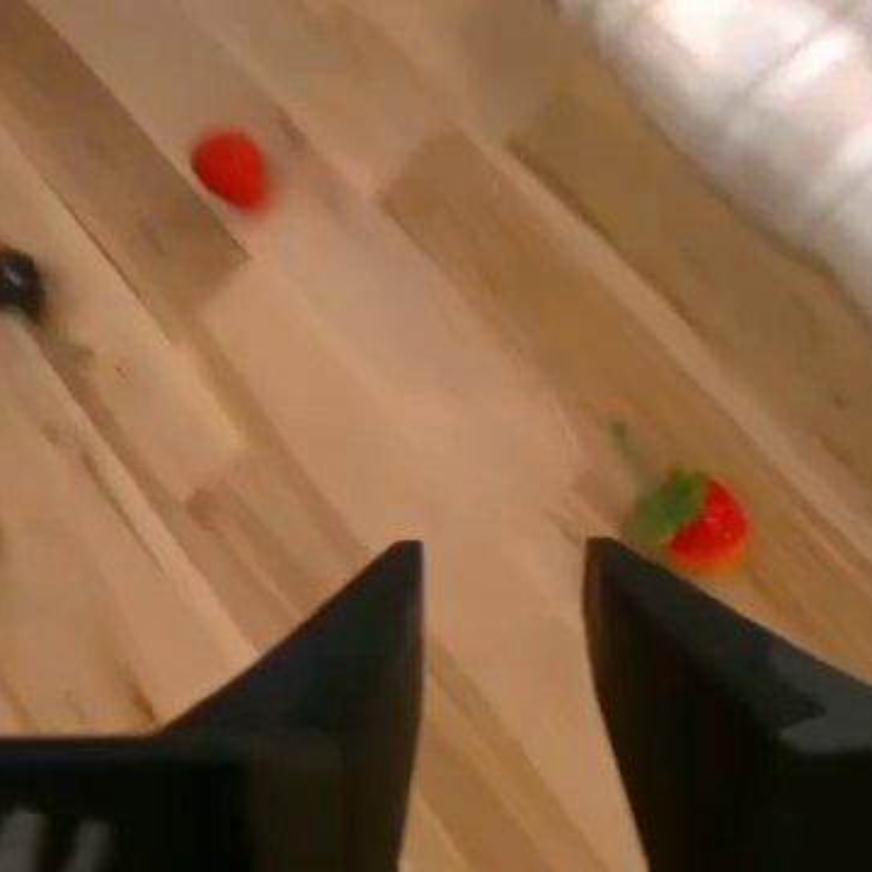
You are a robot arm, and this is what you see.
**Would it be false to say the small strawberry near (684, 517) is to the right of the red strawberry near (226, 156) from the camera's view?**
no

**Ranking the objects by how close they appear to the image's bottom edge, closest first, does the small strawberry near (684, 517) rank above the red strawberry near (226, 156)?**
yes

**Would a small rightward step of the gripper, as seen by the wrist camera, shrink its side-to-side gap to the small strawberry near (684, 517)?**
yes

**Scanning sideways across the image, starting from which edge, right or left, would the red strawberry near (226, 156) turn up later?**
right

